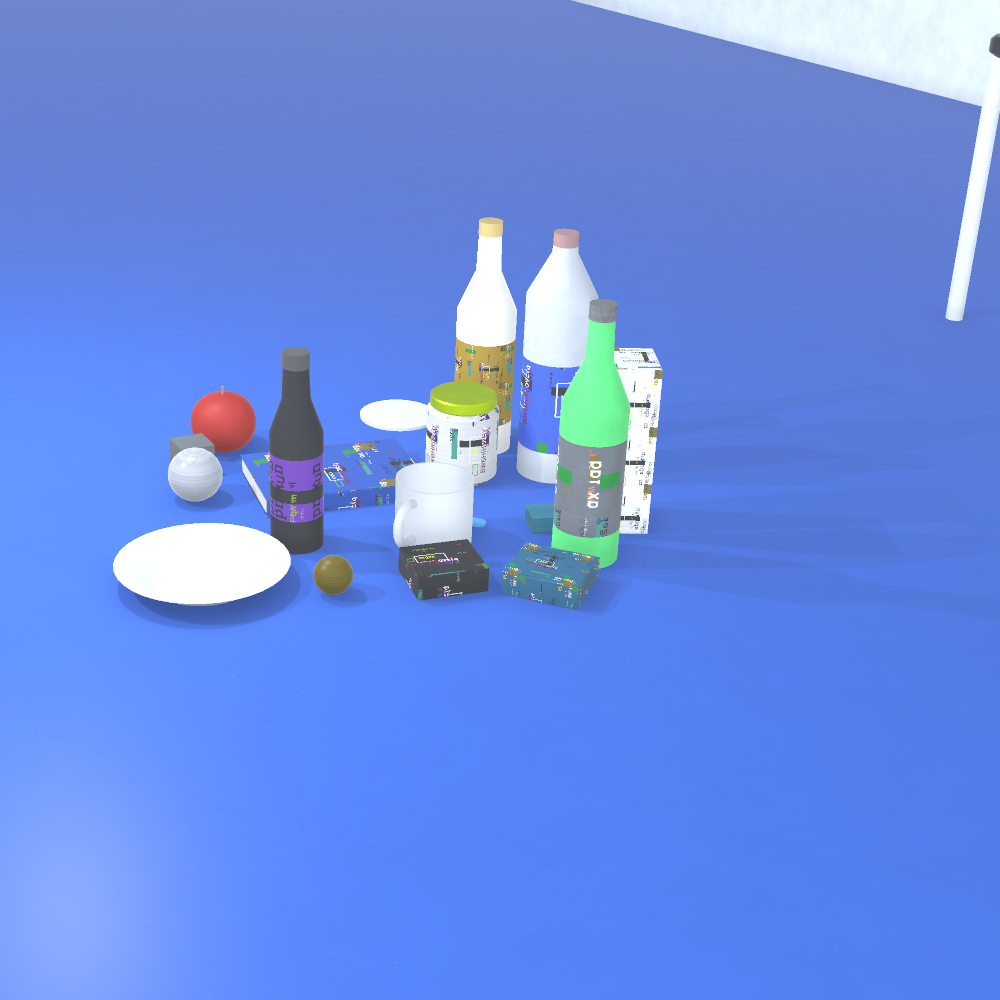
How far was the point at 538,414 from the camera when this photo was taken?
1986 millimetres

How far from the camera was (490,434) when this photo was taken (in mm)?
1979

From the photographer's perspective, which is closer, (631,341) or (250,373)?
(250,373)

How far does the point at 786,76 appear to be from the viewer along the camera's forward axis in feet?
15.265

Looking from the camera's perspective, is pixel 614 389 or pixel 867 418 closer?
pixel 614 389

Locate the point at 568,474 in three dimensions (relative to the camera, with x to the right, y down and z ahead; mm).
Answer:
(75, -28, 1775)

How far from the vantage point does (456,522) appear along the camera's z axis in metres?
1.814

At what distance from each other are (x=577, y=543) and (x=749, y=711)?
0.326m

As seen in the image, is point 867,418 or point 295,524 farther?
point 867,418

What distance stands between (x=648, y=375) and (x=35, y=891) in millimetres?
885

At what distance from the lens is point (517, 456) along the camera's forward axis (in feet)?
6.716

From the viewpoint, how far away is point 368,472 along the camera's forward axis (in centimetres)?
196.9

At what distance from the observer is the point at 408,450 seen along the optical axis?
2.091 m

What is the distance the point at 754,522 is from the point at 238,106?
241.5 cm

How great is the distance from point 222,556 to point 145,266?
1099 millimetres

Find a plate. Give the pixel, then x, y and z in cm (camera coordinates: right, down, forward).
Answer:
[201,563], at (-32.9, 7.0, 177.4)

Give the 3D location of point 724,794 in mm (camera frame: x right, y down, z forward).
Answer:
(200, 262, 1435)

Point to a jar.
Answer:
[463, 428]

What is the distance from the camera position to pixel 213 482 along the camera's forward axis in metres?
1.899
